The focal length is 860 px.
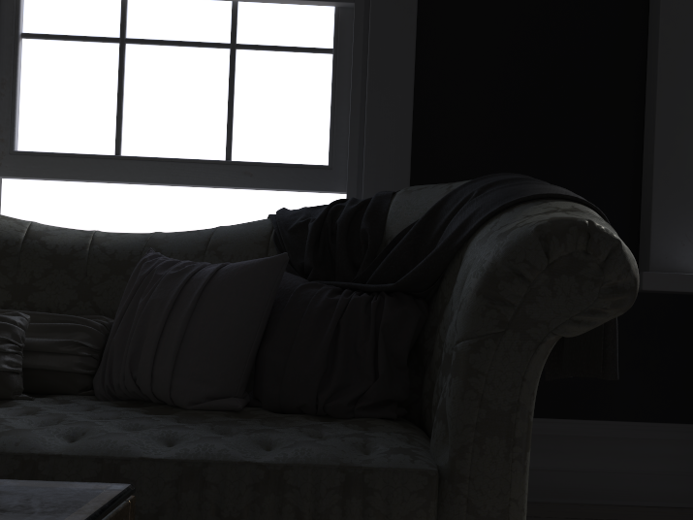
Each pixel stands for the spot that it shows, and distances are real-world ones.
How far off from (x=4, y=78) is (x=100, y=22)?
1.39 ft

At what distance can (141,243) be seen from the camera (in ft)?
9.28

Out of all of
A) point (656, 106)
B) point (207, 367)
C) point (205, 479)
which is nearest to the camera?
point (205, 479)

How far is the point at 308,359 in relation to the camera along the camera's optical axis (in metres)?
2.28

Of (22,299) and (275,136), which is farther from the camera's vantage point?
(275,136)

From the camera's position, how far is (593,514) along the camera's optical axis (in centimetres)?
313

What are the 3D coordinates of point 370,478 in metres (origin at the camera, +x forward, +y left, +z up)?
(1.72, -0.05, -0.44)

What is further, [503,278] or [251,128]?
[251,128]

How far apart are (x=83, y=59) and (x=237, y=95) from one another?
0.61m

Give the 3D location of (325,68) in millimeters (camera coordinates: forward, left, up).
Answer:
(3420, 82, 748)

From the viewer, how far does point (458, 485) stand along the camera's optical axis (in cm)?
171

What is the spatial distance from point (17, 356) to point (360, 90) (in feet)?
5.34

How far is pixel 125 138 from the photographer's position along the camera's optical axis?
342 centimetres

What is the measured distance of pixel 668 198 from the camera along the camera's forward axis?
326 cm

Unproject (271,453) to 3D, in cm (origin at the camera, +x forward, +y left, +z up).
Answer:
(179, 16, -40)

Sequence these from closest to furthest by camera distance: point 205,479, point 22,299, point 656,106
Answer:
1. point 205,479
2. point 22,299
3. point 656,106

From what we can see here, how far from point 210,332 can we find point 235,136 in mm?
1302

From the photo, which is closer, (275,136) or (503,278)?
(503,278)

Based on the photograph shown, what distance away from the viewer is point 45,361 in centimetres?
247

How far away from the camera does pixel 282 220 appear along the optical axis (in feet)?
9.12

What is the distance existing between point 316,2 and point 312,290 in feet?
4.68

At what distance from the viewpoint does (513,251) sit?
1.74m

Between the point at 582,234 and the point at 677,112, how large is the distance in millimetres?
1839
